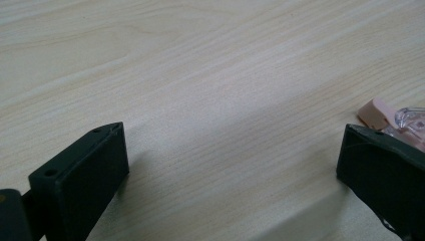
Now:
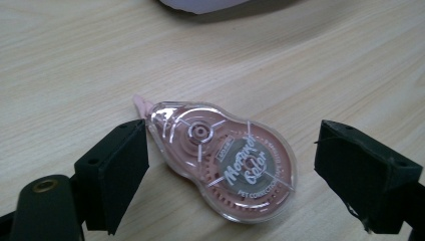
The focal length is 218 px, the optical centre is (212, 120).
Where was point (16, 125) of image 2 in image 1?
[234, 126]
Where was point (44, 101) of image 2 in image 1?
[254, 102]
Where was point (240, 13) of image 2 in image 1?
out of view
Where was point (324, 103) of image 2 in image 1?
out of view
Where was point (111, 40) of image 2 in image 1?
[300, 35]
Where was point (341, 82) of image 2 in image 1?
out of view
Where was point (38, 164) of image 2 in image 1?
[269, 172]
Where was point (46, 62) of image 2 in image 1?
[242, 60]
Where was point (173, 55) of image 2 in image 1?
[374, 50]
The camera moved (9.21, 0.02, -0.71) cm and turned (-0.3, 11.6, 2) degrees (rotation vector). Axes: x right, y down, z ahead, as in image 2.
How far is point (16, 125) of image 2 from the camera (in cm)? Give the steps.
Same point in image 1: (234, 126)
Lens distortion: small
With the camera's turn undone = (234, 126) rotated by (0.3, -11.6, -2) degrees = (190, 125)
Disparity in x = 190 − 16 = 174 px
Pixels from centre = 190 − 212 = -22 px
Depth = (focal length × move right − pixels from centre × move ahead) / disparity = (218 × 9.21 − (-22) × (-0.71)) / 174 = (2007.78 − 15.62) / 174 = 1992.16 / 174 = 11.4 cm
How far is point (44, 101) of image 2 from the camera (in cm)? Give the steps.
Same point in image 1: (254, 102)
Lens distortion: small
With the camera's turn undone = (254, 102) rotated by (0.3, -11.6, -2) degrees = (209, 101)
Disparity in x = 209 − 44 = 165 px
Pixels from centre = 209 − 212 = -3 px
Depth = (focal length × move right − pixels from centre × move ahead) / disparity = (218 × 9.21 − (-3) × (-0.71)) / 165 = (2007.78 − 2.13) / 165 = 2005.65 / 165 = 12.2 cm
